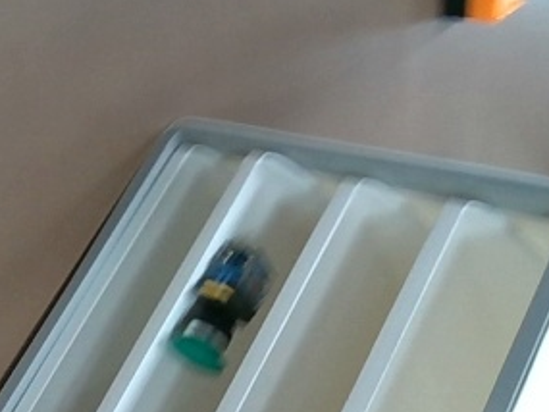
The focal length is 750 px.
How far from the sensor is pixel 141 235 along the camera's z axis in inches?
20.11

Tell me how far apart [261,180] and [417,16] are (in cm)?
44.5

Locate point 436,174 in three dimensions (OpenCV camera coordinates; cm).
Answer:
(9.0, -1.7, 44.0)

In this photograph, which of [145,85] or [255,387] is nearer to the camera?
[255,387]

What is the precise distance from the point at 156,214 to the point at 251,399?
16.2 centimetres

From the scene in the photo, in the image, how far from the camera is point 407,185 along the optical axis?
0.458 metres

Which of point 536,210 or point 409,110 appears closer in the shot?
point 536,210

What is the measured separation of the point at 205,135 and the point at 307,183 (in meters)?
0.082

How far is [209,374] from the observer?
0.447 metres

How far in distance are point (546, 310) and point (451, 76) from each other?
641 millimetres

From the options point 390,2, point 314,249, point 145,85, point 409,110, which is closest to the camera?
point 314,249

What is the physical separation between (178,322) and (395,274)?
134 mm

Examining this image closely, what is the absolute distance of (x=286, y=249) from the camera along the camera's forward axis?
1.584 ft

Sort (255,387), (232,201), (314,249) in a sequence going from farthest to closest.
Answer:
1. (232,201)
2. (314,249)
3. (255,387)

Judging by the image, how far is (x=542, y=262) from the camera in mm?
422

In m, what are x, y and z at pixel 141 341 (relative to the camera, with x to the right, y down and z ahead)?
(-0.082, 0.083, 0.448)

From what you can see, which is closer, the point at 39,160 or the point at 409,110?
the point at 39,160

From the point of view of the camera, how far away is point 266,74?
64.4cm

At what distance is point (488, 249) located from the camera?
430 mm

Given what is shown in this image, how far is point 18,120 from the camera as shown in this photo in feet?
1.425

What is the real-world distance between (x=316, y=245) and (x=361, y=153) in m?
0.063

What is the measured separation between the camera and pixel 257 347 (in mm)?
424

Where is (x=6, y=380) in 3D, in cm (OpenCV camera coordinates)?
(-17.6, 11.4, 46.6)
